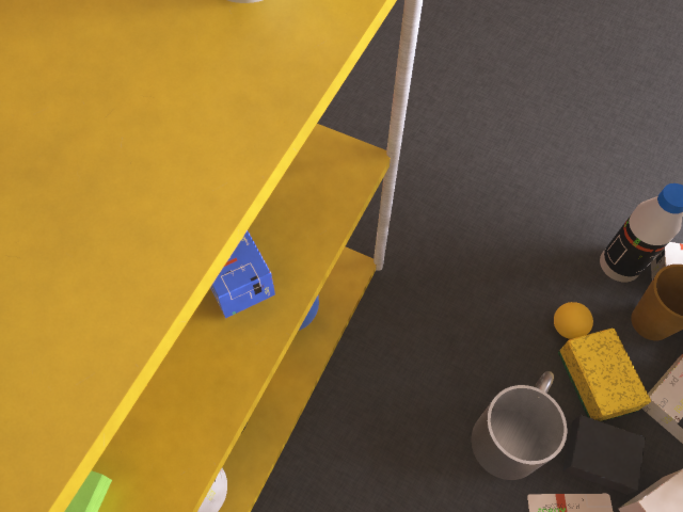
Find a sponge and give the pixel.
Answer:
(603, 376)

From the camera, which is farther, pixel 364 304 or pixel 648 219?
pixel 364 304

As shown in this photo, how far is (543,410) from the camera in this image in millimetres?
662

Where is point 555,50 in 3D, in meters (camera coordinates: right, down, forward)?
(0.325, -0.312, 0.982)

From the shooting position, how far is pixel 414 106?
925 mm

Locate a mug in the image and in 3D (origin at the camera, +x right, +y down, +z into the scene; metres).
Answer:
(520, 430), at (0.193, 0.189, 0.701)

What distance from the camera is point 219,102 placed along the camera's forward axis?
0.352m

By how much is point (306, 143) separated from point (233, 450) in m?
0.327

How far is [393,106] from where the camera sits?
542mm

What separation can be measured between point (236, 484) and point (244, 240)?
0.290m

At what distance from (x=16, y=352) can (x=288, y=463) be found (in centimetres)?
44.8

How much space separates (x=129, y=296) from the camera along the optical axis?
0.296m

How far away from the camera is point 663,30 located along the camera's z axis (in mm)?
1006

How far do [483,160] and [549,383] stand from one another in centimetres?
34.4

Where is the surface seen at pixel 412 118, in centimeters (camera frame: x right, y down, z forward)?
(10.0, -19.4, 91.4)

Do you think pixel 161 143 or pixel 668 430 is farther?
pixel 668 430

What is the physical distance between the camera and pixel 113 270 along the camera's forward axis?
0.991 ft

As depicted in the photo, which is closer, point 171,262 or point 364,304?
point 171,262

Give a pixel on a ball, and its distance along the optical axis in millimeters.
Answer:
(573, 320), 724 millimeters

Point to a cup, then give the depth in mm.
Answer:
(654, 312), 705 mm

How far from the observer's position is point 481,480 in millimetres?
679
